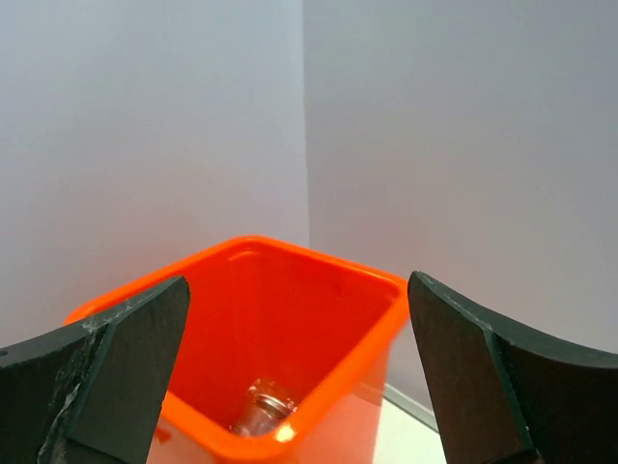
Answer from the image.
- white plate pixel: not visible
- bin (x, y): <232, 290>
- the surface at <599, 255> camera range: 19.1 inches
- the surface at <581, 363> distance from the surface at <504, 415>: 0.9 inches
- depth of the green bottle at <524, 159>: no green bottle visible
